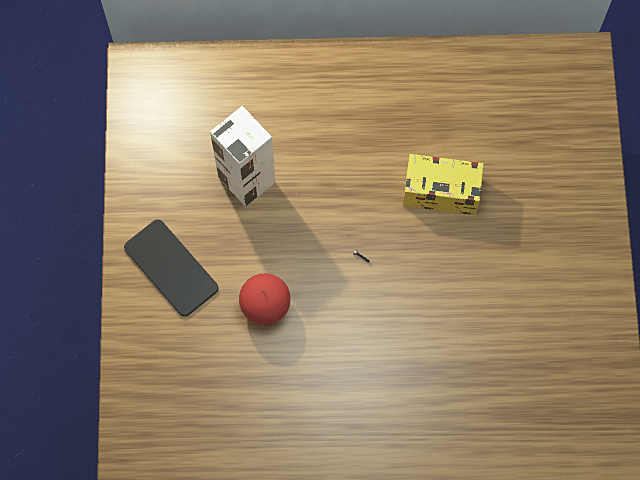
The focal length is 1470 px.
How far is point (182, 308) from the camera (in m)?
2.356
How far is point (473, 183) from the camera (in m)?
2.359
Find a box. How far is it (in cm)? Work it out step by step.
Position in the image: (443, 184)
Endpoints: (406, 179), (480, 189)
Apparent size = sqrt((480 - 406)^2 + (189 - 179)^2) = 75 px
Physical size ≈ 12.0 cm
Distance = focal length * physical size / apparent size = 1470 * 12.0 / 75 = 235.2 cm
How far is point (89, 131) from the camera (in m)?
3.276
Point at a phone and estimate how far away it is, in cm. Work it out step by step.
Position in the image: (171, 267)
Endpoints: (140, 231), (202, 303)
Apparent size = sqrt((202 - 140)^2 + (303 - 231)^2) = 95 px
Physical size ≈ 15.9 cm
Distance = focal length * physical size / apparent size = 1470 * 15.9 / 95 = 246.0 cm
